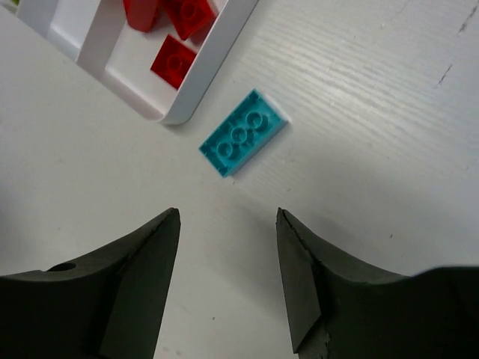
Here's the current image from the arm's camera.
If you widened the canvas to add room next to the blue brick at pixel x=253, y=123 on the side away from the small red lego at pixel x=175, y=57, which edge would you extend, left or right?
Options: left | right
Answer: right
As the camera sees it, on which side, right or left, is the small red lego at pixel x=175, y=57 free to be touched without a sideways swipe also catching the blue brick at pixel x=253, y=123?
Options: left | right
Answer: left
